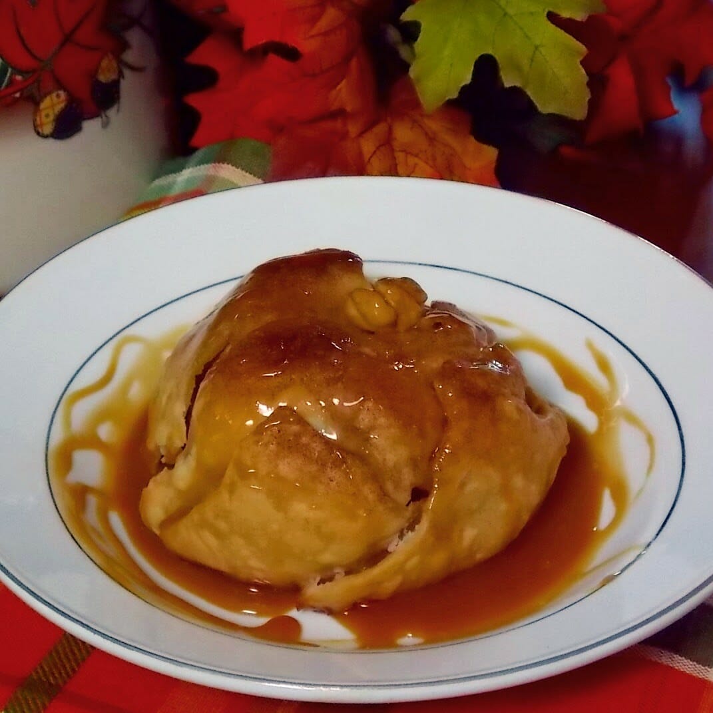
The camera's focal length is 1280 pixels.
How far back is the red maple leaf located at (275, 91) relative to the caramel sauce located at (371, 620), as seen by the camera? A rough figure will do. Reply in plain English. Roughly 5in farther from the camera.
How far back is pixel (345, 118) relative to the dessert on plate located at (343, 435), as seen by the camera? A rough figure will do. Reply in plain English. Roughly 5in farther from the camera.
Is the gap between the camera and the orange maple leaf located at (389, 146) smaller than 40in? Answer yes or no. Yes
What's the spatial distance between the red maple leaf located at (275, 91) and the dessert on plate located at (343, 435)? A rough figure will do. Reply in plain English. The distance is about 7in.
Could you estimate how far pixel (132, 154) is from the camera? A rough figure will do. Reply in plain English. I'd estimate 18in.
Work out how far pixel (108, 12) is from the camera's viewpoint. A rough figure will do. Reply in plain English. Looks like 17in.
